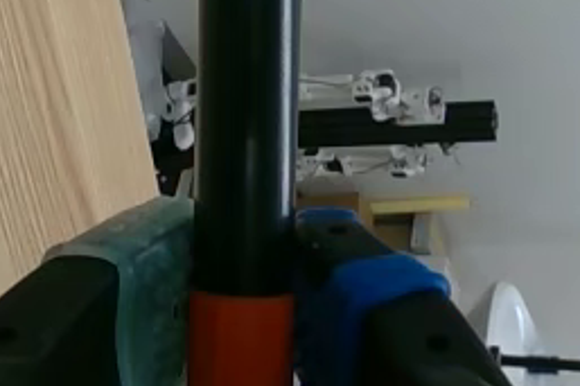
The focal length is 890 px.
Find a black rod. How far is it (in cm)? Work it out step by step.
Location: (251, 16)
Edge pixels: (195, 217), (292, 219)
Size in pixels = sqrt((292 - 195)^2 + (219 - 217)^2) = 97 px
True size ≈ 1.2 cm
Distance from the camera = focal length * true size / size in pixels = 890 * 1.2 / 97 = 11.0 cm
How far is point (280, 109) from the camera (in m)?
0.110
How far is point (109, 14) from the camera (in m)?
0.538
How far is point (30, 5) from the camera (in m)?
0.469
